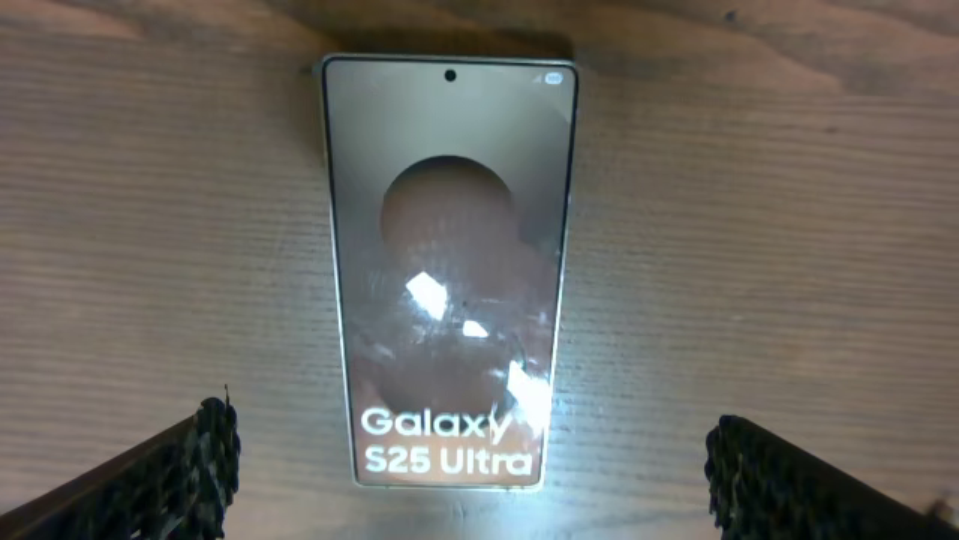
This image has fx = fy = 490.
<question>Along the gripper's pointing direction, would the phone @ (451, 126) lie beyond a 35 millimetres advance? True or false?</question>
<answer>True</answer>
